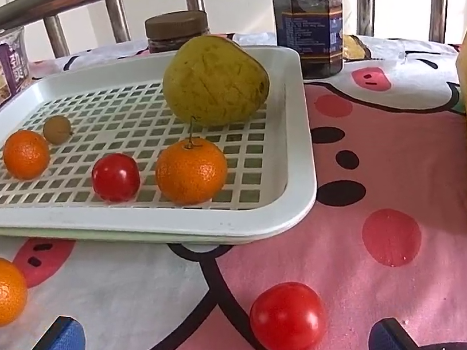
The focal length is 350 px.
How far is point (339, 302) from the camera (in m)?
0.154
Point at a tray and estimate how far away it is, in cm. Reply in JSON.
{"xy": [298, 158], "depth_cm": 17.7}
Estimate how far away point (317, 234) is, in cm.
18.6
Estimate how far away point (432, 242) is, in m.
0.169
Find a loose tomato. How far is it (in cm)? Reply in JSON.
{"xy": [288, 320], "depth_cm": 12.9}
